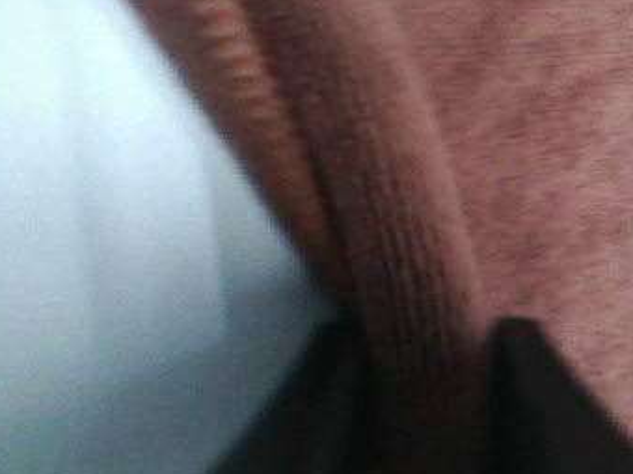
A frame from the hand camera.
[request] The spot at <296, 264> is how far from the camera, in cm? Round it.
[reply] 12 centimeters
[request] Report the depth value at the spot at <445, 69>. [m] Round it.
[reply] 0.12 meters
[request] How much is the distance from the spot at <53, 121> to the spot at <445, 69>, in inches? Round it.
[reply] 2 inches
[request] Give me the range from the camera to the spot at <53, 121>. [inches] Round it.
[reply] 4 inches
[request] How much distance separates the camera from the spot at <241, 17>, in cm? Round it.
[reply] 10 centimeters
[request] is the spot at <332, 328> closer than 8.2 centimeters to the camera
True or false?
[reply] False
